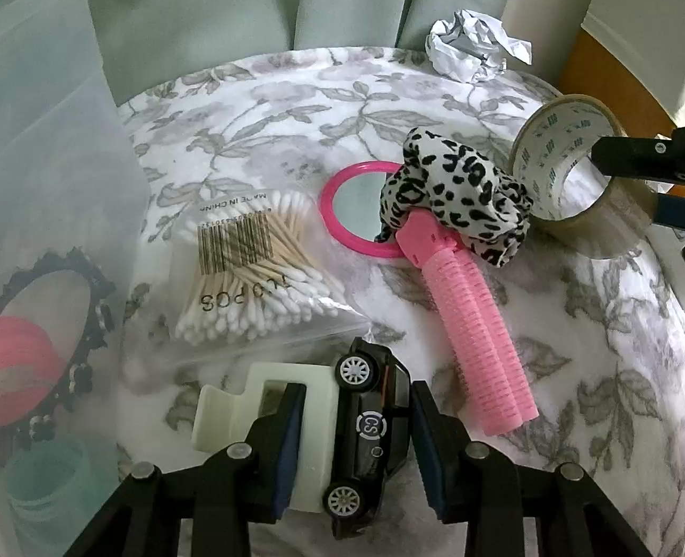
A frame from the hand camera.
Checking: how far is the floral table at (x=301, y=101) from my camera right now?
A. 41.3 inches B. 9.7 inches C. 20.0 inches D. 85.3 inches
B

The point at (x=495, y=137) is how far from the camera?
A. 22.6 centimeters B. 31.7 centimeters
A

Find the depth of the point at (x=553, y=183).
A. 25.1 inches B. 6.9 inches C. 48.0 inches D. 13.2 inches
B

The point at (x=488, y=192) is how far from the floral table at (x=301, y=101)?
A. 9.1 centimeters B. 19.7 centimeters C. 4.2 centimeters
B

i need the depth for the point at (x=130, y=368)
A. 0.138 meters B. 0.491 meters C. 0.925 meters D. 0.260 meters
A

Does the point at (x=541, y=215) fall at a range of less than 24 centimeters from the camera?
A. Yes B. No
A

